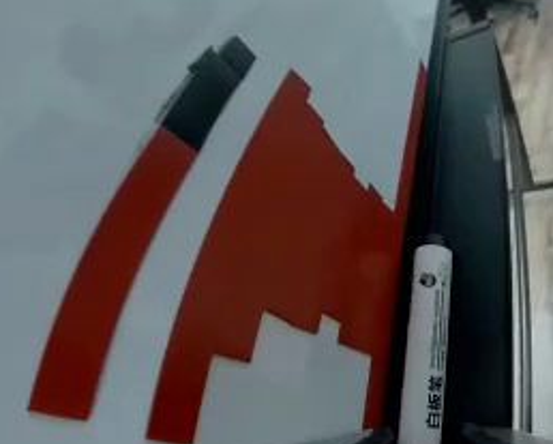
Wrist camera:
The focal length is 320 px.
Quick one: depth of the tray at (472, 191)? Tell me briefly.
Its depth is about 136 millimeters.

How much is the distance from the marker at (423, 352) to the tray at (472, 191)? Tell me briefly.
Looks like 83 millimeters.

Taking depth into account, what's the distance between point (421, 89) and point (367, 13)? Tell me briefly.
roughly 63 millimeters

